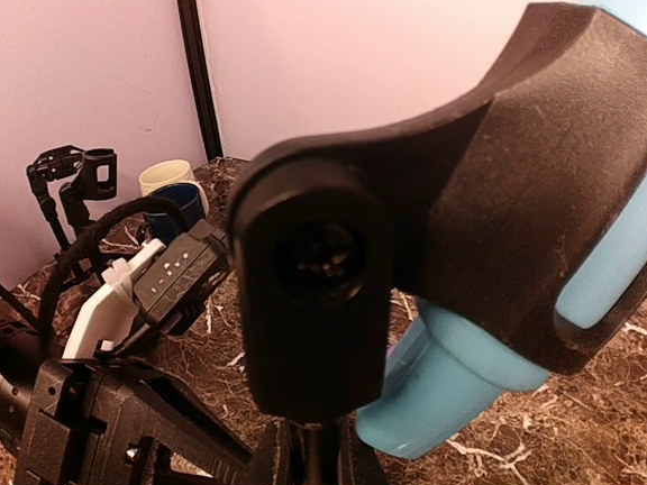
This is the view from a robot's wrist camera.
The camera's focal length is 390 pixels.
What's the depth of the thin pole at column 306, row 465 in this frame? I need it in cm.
The camera is 7 cm from the thin pole at column 306, row 465.
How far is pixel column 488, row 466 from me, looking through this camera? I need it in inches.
Close to 11 in.
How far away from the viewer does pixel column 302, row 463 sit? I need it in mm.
74 mm.
